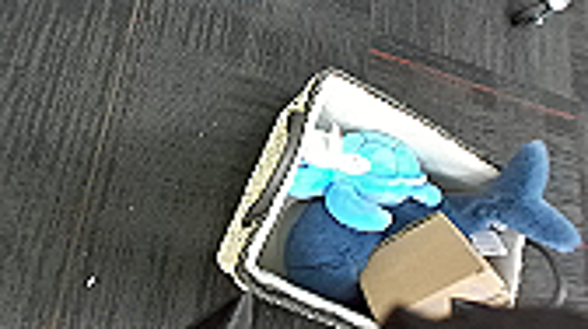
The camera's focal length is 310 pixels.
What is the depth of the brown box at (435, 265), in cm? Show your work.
Real size ≈ 13.8 cm
Endpoints: (361, 282), (481, 256)
Size in the image = √((481 − 361)² + (282 − 256)²) = 123 px
Depth = focal length × real size ÷ size in the image = 310 × 13.8 ÷ 123 = 34.8 cm
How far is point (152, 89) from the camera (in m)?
0.485
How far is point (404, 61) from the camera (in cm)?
66.4
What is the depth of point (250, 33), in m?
0.556
